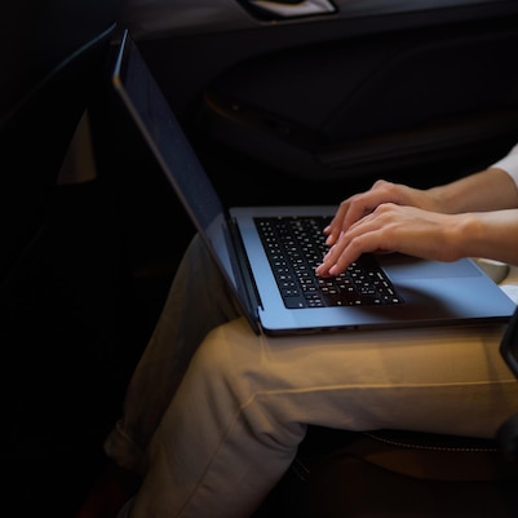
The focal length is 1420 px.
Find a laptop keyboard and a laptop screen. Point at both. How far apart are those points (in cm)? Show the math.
Laptop keyboard: at (305, 257), depth ≈ 150.3 cm
Laptop screen: at (173, 150), depth ≈ 134.7 cm
Gap in the image plane ≈ 15.4 cm
Depth gap = 150.3 - 134.7 = 15.6 cm
Total distance = √(gap in the image plane² + depth gap²) = √(15.4² + 15.6²) = 21.9 cm
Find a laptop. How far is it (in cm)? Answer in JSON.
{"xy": [275, 269], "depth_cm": 146.0}
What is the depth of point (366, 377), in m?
1.310
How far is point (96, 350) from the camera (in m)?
1.744
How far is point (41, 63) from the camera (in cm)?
130.6
